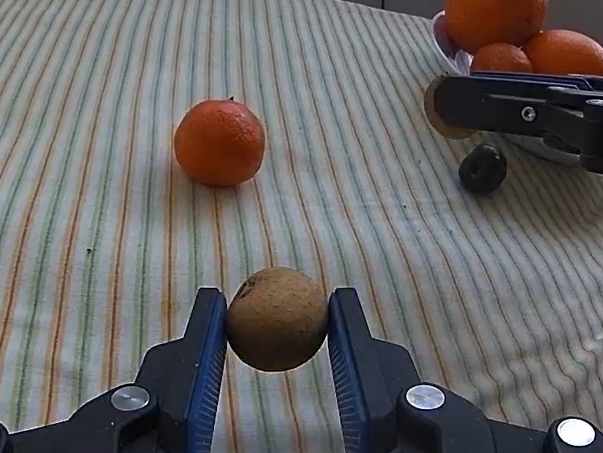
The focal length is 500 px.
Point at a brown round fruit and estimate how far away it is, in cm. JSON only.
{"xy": [276, 325], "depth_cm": 10.6}
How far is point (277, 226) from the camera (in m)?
0.198
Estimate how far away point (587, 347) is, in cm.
17.8
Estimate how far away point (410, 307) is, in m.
0.179
